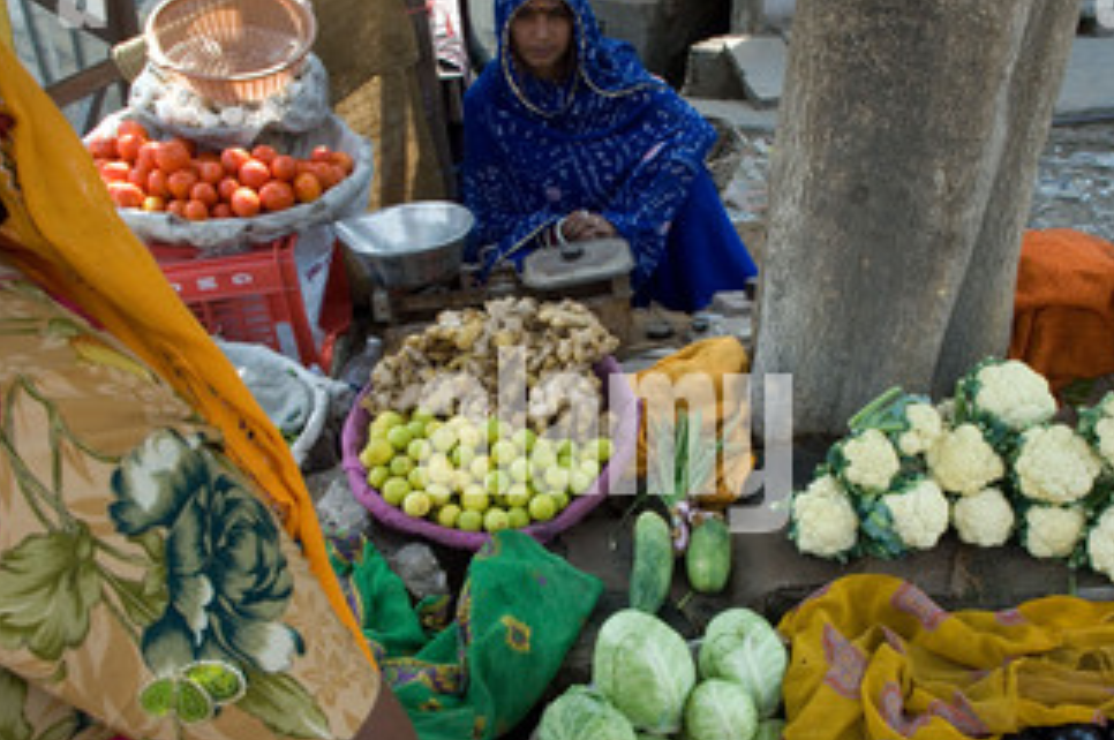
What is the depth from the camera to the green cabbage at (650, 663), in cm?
239.5
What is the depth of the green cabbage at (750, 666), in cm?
247.3
